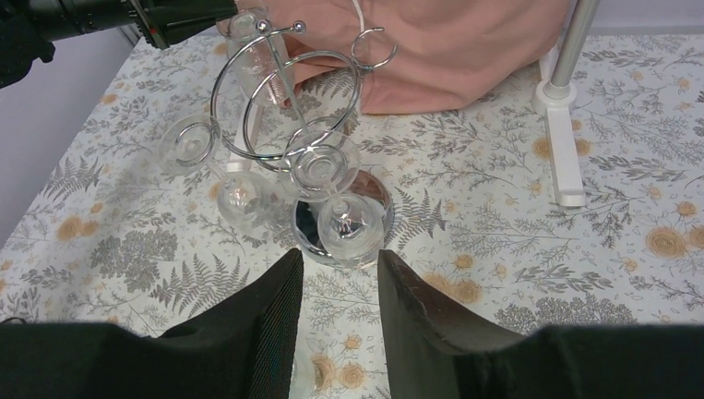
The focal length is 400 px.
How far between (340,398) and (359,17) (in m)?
0.504

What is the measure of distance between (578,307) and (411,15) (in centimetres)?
41.9

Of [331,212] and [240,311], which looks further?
[331,212]

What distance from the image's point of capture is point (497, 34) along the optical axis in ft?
1.616

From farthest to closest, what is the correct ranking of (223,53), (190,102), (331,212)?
1. (223,53)
2. (190,102)
3. (331,212)

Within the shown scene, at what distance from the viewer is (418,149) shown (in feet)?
2.005

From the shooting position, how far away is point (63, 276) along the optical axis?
24.32 inches

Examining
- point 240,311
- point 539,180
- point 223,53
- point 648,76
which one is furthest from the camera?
point 223,53

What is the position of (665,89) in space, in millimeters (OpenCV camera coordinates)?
(451, -159, 584)

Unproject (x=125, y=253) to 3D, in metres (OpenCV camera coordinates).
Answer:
(-0.358, 0.085, 0.616)

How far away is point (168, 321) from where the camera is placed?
21.45 inches

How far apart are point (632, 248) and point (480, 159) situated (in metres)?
0.217

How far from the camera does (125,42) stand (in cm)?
92.5

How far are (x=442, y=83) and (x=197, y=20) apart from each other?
34.0 centimetres

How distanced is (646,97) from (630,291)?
0.299 m

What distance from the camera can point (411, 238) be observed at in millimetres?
541

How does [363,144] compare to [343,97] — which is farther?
[343,97]

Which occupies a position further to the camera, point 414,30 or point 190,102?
point 190,102

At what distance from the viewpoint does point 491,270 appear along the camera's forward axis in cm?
50.0

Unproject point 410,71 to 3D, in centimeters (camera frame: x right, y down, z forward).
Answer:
(8.5, -18.9, 59.6)

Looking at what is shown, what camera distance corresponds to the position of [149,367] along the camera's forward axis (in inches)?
1.55

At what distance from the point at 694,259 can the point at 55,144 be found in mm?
1060

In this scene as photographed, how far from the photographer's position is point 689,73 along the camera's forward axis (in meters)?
0.589
